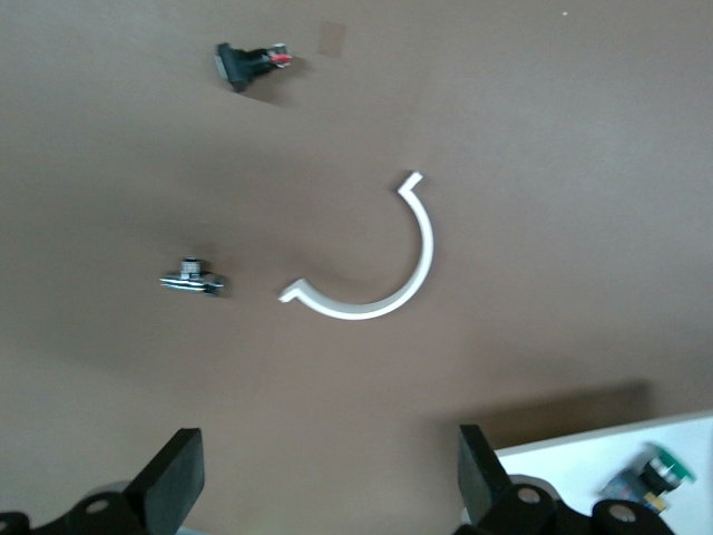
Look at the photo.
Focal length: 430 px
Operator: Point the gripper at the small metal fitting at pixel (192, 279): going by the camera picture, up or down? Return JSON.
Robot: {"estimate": "up"}
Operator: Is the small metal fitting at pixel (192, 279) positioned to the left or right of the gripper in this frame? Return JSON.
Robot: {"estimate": "left"}
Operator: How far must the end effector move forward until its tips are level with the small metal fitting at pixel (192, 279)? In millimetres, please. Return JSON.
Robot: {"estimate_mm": 304}
